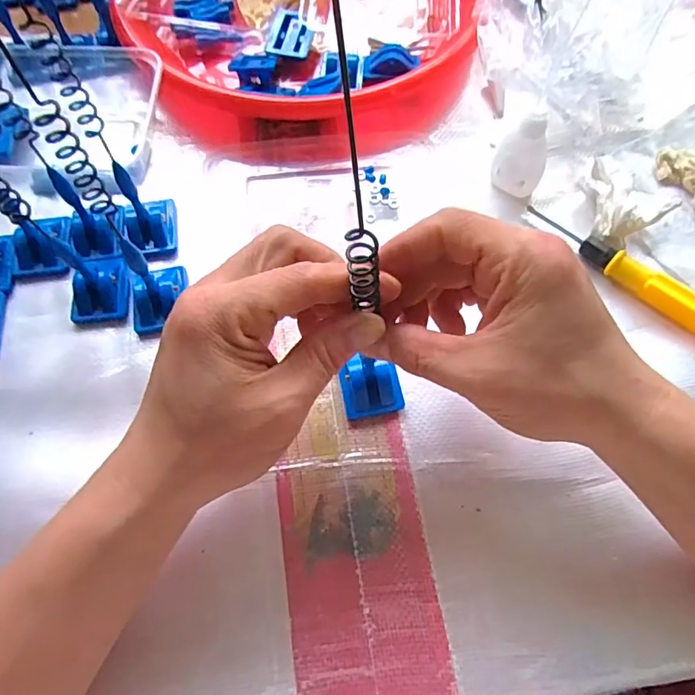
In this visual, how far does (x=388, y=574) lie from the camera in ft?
0.828

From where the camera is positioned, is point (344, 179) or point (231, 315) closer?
point (231, 315)

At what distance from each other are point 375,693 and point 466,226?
0.705 ft

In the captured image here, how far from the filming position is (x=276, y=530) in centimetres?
26.5

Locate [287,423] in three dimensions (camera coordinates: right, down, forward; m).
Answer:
(-0.024, 0.030, 0.199)

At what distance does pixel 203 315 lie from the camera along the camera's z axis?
0.614ft

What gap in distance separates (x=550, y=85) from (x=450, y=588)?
0.334m

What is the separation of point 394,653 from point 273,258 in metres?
0.193

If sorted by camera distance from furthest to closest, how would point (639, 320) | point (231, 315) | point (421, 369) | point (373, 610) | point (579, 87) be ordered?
point (579, 87)
point (639, 320)
point (373, 610)
point (421, 369)
point (231, 315)

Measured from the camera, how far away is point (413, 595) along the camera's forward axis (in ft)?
0.813

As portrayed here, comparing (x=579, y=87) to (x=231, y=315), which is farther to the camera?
(x=579, y=87)

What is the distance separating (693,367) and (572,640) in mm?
173

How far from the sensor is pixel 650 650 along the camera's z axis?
239mm

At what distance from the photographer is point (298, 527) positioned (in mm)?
266

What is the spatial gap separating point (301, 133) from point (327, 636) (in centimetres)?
34.2

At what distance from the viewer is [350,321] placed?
0.211 metres

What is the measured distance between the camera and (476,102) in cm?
40.9

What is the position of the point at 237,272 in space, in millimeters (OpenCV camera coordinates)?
(-47, -32, 215)

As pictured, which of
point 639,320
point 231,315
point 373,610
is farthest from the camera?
point 639,320

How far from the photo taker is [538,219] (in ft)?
1.150

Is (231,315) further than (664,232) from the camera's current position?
No

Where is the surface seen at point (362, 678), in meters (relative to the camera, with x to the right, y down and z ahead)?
(0.007, 0.155, 0.233)
